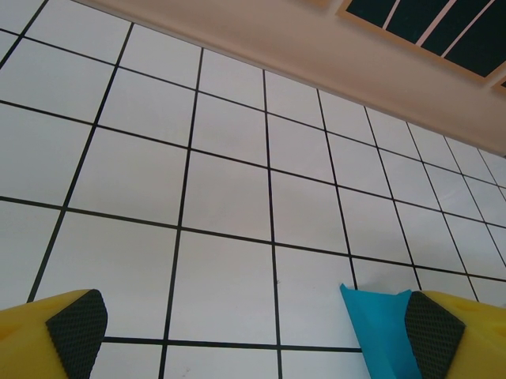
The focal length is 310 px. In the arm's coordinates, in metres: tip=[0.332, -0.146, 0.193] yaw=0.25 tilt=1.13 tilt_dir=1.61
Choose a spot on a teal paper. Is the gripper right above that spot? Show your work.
Teal paper: at (376, 313)
Going straight down, the gripper lands at: (153, 368)
Gap right in the picture: about 0.215 m
Gap up in the picture: about 0.059 m
Picture right, in the arm's axes = (cos(yaw), sin(yaw)) = (cos(0.25), sin(0.25)) = (0.969, 0.247)
Picture up, in the arm's axes = (-sin(yaw), cos(yaw)) = (-0.247, 0.969)
Move = gap right * picture right + gap up * picture up = 0.215 * (0.969, 0.247) + 0.059 * (-0.247, 0.969) = (0.194, 0.110) m
Goal = tip + move = (0.332, -0.146) + (0.194, 0.110) = (0.526, -0.036) m
Distance to move = sqrt(0.194^2 + 0.110^2) = 0.223 m
Lined up (within 0.02 m)? 0.223 >= 0.02, so no
